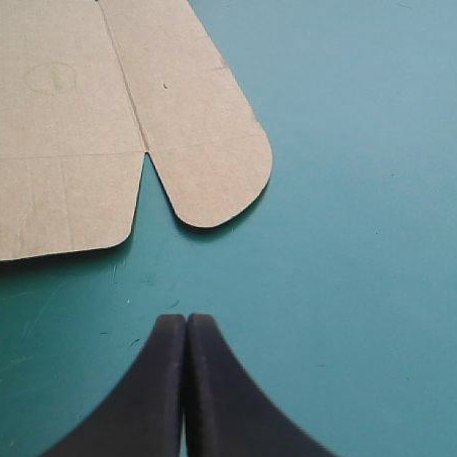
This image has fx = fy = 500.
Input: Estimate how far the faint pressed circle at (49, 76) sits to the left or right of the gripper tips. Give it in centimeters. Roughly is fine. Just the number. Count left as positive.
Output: 12
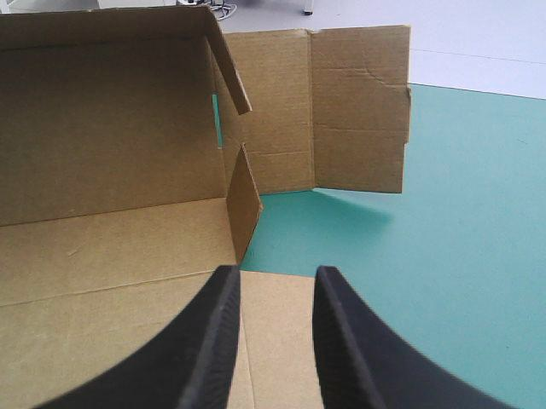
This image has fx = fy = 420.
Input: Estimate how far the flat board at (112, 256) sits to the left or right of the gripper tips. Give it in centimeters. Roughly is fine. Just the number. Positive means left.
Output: 16
